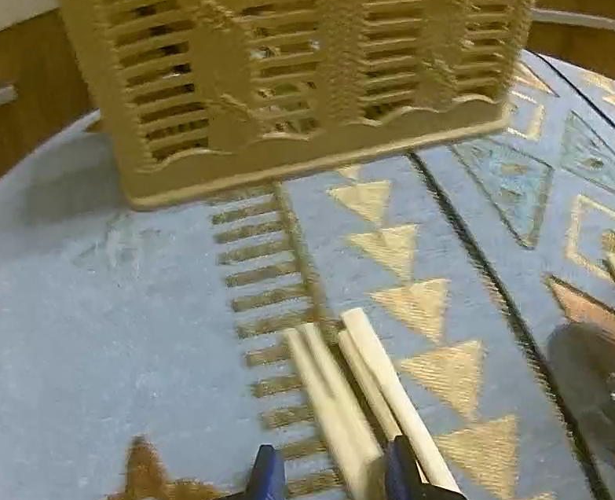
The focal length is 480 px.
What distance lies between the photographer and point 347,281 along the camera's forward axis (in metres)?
0.17

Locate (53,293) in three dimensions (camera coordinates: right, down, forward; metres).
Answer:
(-0.101, 0.013, 0.173)

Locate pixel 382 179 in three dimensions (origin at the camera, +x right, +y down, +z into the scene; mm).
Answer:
(31, -30, 201)

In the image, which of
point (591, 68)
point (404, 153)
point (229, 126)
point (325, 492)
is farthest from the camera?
point (591, 68)

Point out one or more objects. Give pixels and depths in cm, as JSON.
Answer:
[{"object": "beige slotted utensil basket", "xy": [292, 16], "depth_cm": 15.2}, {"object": "spoon", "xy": [614, 385], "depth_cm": 13.4}]

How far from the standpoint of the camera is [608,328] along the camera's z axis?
14.9cm

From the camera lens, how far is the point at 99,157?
0.23m

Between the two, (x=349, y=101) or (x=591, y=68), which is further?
(x=591, y=68)

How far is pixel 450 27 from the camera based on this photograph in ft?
0.56

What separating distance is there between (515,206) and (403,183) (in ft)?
0.16

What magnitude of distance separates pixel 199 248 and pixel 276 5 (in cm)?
9.3

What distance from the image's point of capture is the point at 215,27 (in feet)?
0.48

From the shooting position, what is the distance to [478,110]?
212 millimetres

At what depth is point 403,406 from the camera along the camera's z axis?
13.5cm

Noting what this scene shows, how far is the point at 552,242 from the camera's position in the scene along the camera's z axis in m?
0.17

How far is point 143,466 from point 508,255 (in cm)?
14.7

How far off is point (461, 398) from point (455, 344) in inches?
0.75

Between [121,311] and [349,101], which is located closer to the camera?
[121,311]
